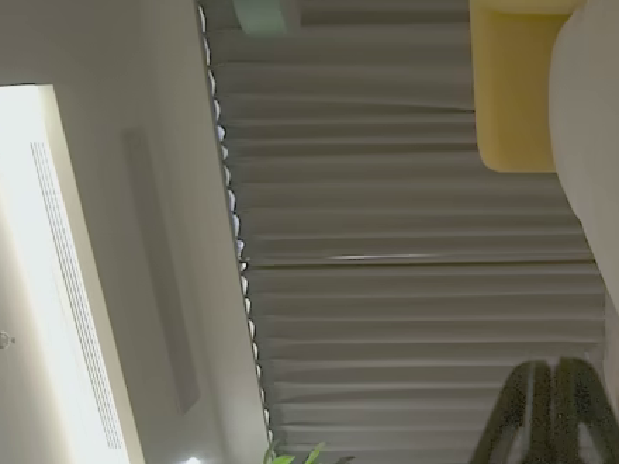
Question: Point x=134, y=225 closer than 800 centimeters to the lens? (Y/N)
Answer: Y

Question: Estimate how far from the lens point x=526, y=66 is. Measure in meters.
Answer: About 2.697 meters.

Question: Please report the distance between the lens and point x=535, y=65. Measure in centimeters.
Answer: I'd say 267.5 centimeters.

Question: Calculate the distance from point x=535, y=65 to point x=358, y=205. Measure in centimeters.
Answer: Around 150.9 centimeters.

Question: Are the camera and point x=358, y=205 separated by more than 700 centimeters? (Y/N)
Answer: N

